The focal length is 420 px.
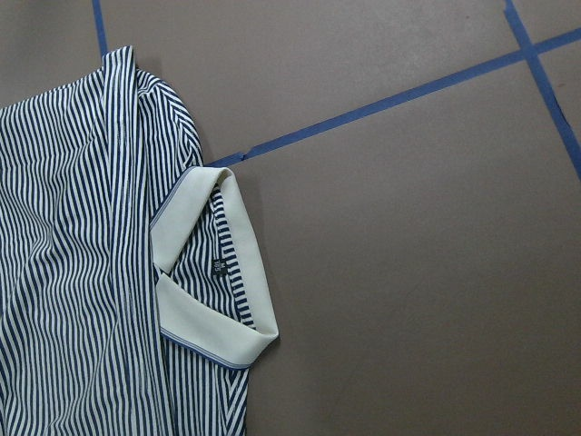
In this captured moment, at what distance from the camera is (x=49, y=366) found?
417 mm

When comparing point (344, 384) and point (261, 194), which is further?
point (261, 194)

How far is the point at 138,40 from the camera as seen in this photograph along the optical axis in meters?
0.467

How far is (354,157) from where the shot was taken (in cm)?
37.7

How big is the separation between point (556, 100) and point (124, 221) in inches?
15.83

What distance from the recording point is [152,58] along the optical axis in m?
0.458

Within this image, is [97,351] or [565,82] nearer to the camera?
[565,82]

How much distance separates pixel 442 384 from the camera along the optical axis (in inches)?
12.78

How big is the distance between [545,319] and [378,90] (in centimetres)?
23.3

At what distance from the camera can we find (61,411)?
404 millimetres

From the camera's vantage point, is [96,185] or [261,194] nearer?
[261,194]

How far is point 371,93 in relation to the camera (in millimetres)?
385

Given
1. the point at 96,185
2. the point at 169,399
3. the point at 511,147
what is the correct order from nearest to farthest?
1. the point at 511,147
2. the point at 169,399
3. the point at 96,185

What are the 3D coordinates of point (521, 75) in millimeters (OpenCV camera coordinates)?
(194, -119, 354)

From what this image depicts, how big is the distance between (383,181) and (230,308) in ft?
0.578

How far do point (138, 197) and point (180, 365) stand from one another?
166 mm

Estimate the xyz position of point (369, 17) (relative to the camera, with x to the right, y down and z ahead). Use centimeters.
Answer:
(7.5, -19.0, 40.0)

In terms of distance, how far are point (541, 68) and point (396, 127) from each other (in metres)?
0.126

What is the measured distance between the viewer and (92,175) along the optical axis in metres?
0.446

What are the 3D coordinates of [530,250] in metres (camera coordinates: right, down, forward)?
(0.186, 0.026, 0.327)

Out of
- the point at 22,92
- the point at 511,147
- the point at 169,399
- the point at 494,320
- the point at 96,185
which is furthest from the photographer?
the point at 22,92

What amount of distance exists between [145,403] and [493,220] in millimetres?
339

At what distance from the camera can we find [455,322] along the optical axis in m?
0.331
